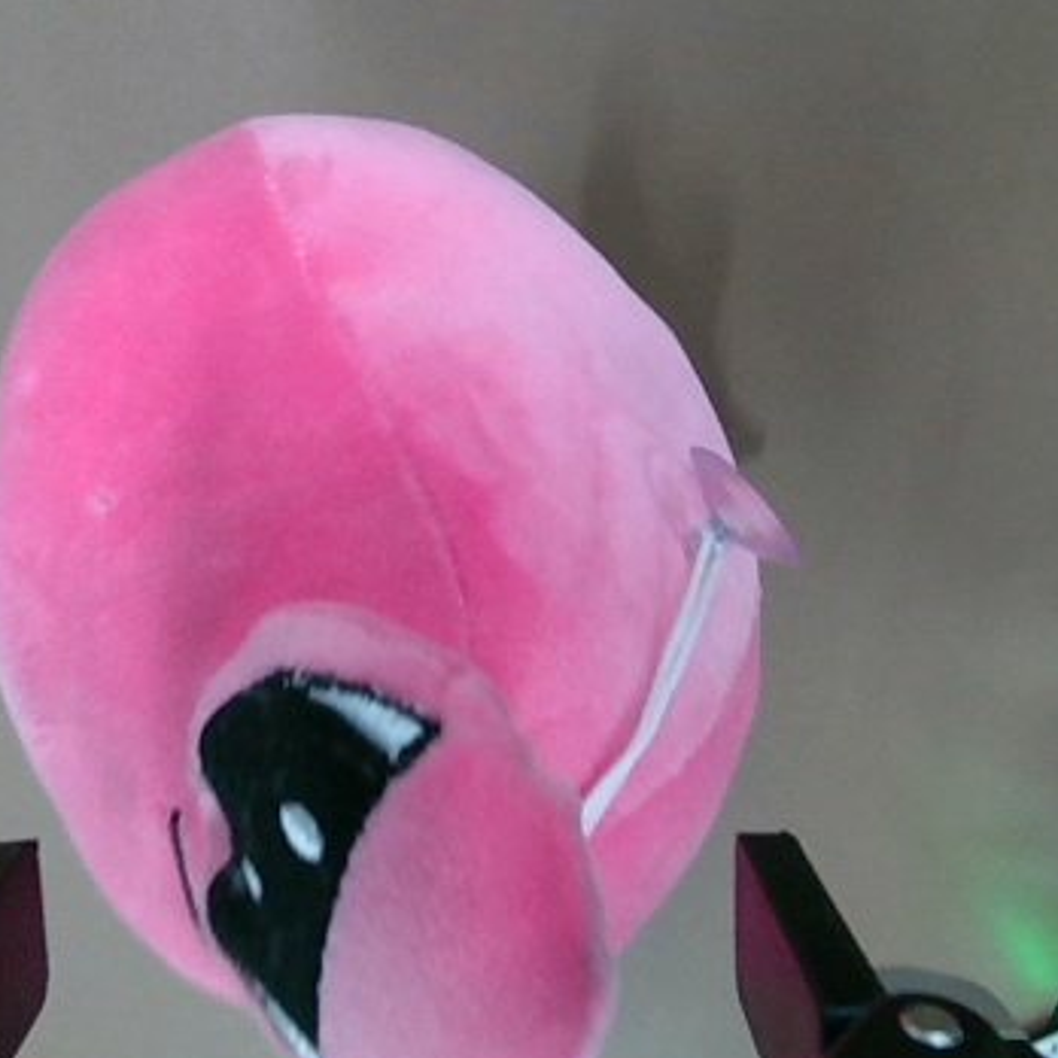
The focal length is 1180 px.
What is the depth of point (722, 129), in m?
0.532
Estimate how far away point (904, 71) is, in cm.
52.9
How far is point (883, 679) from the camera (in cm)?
70.0
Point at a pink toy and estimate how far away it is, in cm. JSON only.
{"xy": [369, 597], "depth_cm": 21.4}
